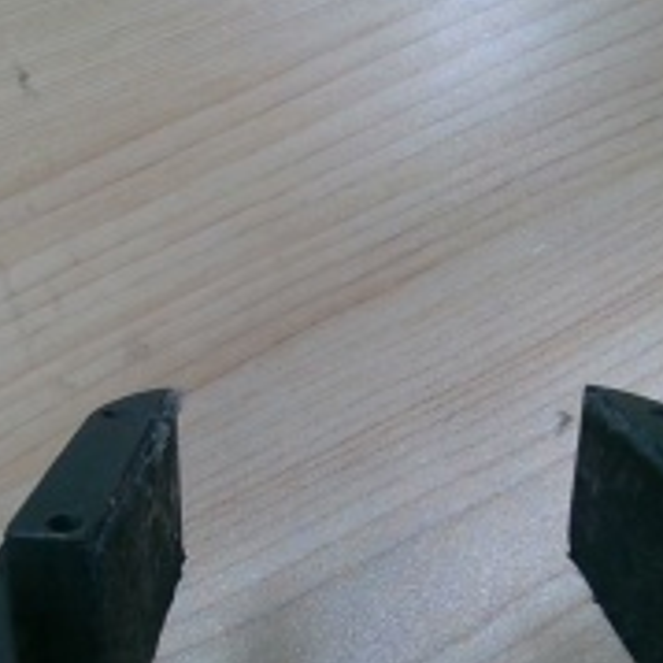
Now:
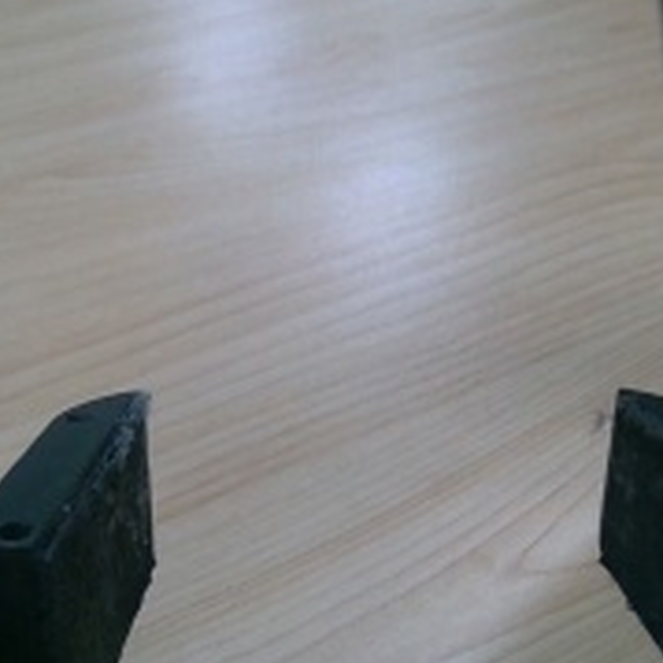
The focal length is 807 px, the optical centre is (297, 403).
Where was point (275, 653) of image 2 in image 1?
[523, 464]
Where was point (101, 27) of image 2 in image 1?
out of view
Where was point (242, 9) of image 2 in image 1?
out of view
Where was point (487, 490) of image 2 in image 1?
out of view
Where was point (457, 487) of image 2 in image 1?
out of view
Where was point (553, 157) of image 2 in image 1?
out of view
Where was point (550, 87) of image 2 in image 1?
out of view
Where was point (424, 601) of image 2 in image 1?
out of view
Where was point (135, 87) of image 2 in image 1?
out of view
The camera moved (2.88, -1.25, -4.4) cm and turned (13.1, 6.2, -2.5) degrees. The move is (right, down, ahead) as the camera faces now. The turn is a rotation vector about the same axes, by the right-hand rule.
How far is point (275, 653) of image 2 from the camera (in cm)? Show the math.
In image 1: (523, 464)
Lens distortion: small
Corrected for the turn = (523, 464) rotated by (-13.1, -6.2, 2.5) degrees = (432, 661)
Shift in x = 432 − 275 = 157 px
Pixels from centre = 432 − 297 = 135 px
Depth = (focal length × move right − pixels from centre × move ahead) ÷ shift = (807 × 2.88 − 135 × (-4.4)) ÷ 157 = (2324.16 − (-594)) ÷ 157 = 2918.16 ÷ 157 = 18.6 cm
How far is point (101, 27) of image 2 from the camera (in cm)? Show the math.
In image 1: out of view, so can't triangulate
Depth by eye ≈ 42.4 cm
